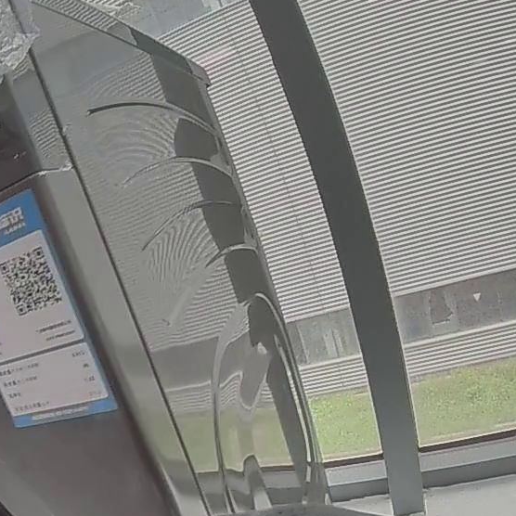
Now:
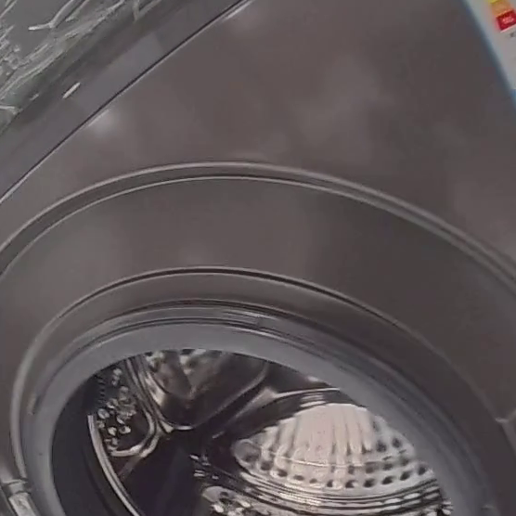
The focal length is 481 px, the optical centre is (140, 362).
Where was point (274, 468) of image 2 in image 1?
hidden
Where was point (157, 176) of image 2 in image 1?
out of view
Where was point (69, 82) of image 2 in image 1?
out of view
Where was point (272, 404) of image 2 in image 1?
hidden
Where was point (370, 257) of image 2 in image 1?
out of view
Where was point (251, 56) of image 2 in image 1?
out of view
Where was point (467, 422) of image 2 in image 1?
out of view
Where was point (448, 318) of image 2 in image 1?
out of view
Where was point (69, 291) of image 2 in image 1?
out of view
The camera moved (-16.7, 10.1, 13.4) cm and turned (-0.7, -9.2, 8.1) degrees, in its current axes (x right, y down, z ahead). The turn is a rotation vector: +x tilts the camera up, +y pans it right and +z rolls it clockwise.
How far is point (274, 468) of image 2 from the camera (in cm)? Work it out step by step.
In image 1: hidden, so can't triangulate
Depth by eye ~ 62.0 cm
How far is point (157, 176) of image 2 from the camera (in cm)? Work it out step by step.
In image 1: out of view, so can't triangulate
Depth by eye ~ 20.8 cm
